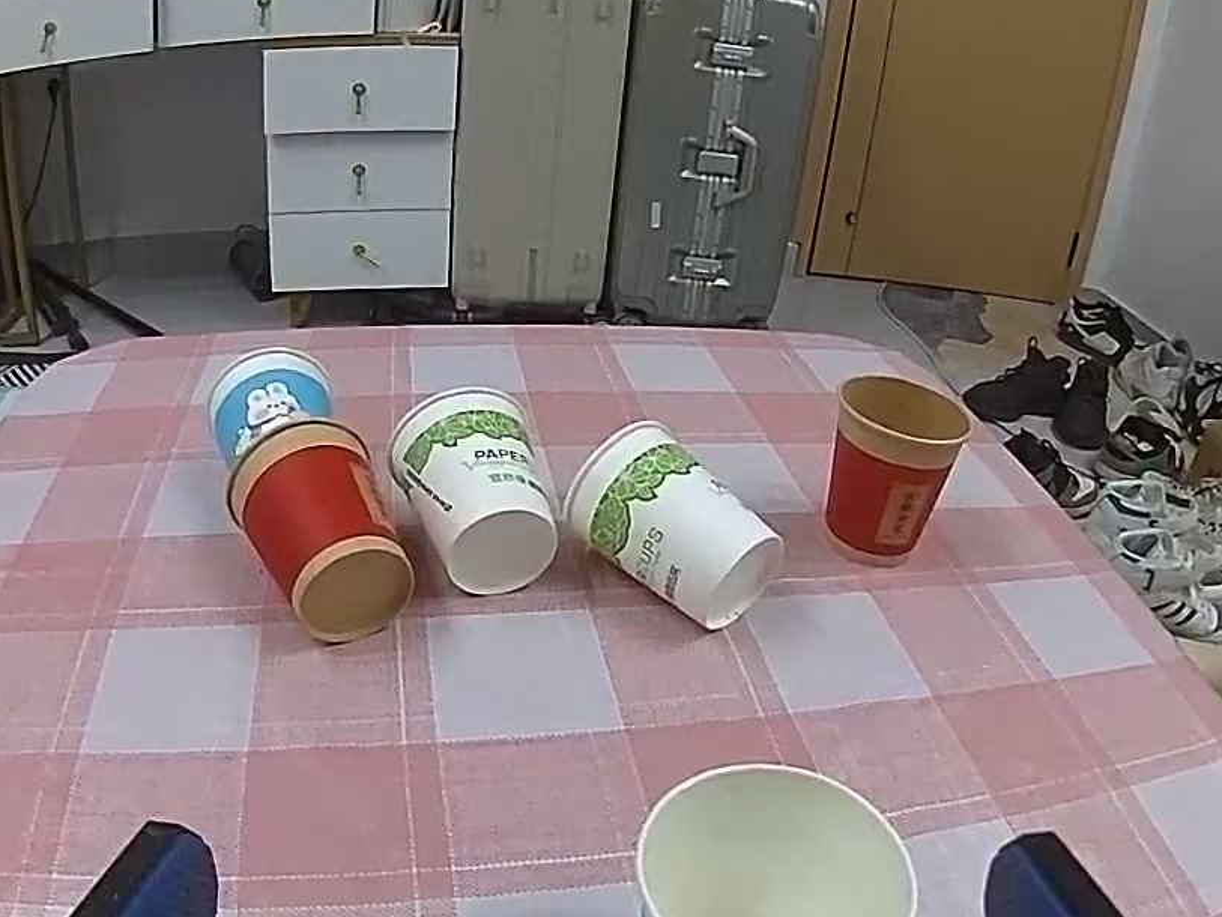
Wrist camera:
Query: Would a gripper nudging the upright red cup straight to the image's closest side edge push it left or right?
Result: Right.
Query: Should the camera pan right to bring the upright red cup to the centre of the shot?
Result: Yes.
